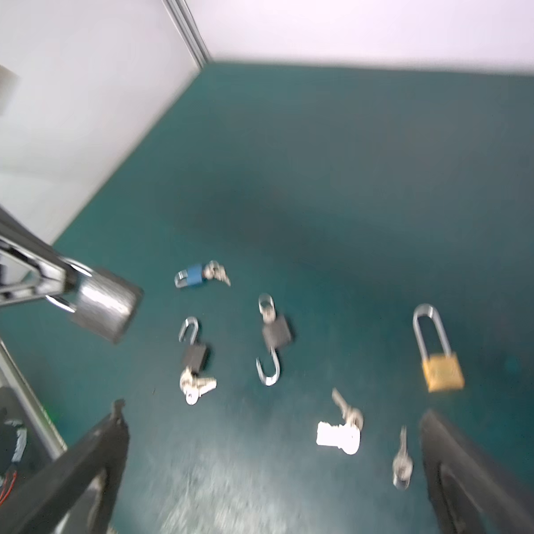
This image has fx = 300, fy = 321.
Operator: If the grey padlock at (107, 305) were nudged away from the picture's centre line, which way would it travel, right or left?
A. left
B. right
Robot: A
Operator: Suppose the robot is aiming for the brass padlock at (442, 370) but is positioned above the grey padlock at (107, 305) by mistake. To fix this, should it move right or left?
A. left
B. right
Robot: B
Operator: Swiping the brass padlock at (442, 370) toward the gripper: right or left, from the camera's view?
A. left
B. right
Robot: A
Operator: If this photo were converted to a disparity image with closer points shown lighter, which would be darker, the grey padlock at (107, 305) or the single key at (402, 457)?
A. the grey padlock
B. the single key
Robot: B
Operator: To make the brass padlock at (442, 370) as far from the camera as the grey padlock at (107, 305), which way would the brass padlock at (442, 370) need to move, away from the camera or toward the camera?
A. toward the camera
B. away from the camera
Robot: A
